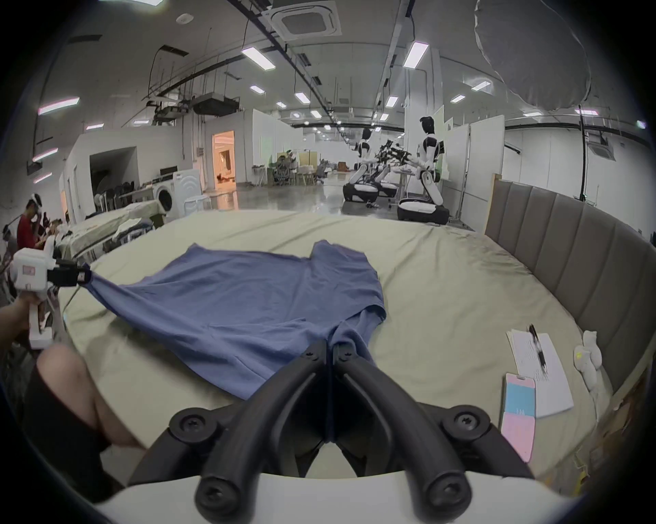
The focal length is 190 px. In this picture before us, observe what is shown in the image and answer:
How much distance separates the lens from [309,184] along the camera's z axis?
6756mm

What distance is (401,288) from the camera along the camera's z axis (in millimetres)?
446

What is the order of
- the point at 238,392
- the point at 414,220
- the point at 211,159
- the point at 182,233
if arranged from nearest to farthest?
the point at 238,392 < the point at 182,233 < the point at 414,220 < the point at 211,159

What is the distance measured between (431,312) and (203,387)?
0.434 m

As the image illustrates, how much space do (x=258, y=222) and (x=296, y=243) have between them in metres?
0.344

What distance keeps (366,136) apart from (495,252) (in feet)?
12.055

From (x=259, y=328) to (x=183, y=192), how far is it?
9.596 feet

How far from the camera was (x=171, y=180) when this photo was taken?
1.943 meters

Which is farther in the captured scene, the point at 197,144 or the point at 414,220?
the point at 197,144

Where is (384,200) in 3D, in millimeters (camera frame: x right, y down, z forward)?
(1341, -1462, 4305)

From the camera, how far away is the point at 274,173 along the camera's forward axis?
6.556m

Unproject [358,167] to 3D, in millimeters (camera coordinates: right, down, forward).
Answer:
(631, -1945, 3669)

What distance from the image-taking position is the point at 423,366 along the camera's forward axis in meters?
0.255

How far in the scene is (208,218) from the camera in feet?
3.347

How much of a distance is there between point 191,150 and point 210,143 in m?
0.918

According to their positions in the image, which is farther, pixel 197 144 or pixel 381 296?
pixel 197 144

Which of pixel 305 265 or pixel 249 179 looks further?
pixel 249 179

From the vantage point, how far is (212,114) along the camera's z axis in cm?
496.1

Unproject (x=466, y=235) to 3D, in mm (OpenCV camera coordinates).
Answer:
(736, -140, 862)

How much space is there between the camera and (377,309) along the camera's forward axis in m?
0.358

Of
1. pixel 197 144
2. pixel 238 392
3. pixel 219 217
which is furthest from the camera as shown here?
pixel 197 144

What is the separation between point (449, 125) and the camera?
9.445ft

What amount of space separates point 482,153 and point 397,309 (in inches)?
122.07
